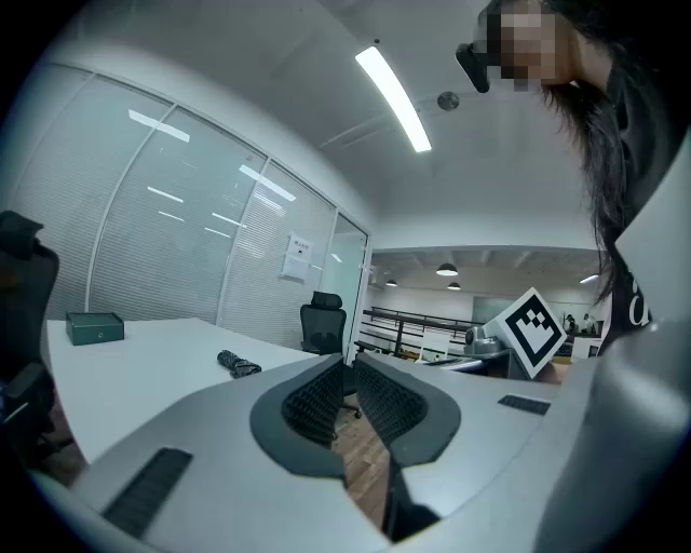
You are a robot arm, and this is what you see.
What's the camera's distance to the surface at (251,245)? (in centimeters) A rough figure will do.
134cm.
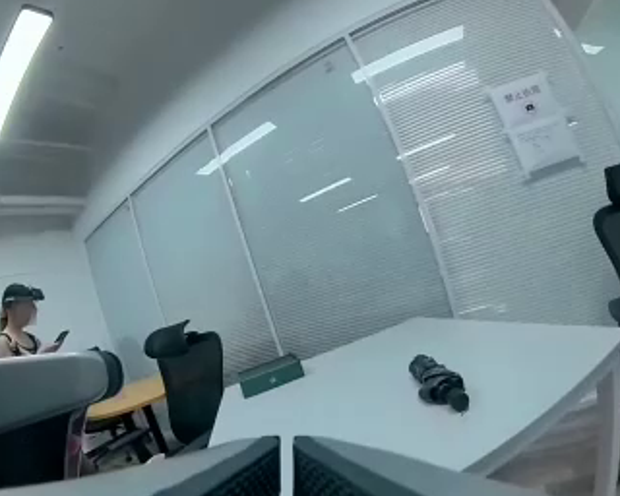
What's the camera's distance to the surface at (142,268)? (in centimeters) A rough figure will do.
226cm.
